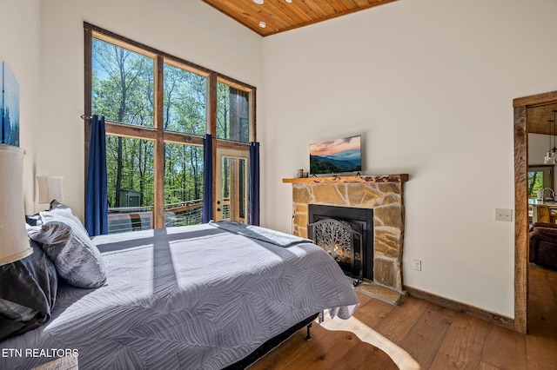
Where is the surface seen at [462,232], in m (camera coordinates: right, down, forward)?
(1.92, 0.50, 2.60)

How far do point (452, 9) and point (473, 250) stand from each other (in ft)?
8.39

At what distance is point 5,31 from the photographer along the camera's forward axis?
1475 millimetres

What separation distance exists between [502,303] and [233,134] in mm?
4073

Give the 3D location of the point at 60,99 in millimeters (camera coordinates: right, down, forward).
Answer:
(-2333, -917, 2666)

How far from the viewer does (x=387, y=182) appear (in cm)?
301

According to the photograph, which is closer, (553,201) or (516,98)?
(516,98)

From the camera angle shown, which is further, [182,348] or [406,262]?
[406,262]

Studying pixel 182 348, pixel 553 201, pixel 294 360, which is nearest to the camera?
pixel 182 348

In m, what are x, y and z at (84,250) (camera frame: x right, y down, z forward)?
(-0.96, 0.33, 1.24)

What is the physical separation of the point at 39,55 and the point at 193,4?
2.19m

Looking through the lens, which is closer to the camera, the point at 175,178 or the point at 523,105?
the point at 523,105

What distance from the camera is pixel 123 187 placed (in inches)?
126

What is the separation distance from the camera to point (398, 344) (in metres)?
2.04

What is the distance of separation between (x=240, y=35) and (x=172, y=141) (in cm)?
231

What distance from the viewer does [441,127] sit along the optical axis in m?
2.72

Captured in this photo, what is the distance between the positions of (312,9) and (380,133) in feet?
7.00

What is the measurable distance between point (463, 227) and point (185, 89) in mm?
4023

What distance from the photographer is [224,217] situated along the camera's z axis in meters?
4.25

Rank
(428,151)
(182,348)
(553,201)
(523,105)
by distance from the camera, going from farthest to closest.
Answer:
(553,201)
(428,151)
(523,105)
(182,348)

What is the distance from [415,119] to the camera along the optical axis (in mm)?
2914

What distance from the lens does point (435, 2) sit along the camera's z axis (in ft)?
9.14

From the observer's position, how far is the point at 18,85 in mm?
1681
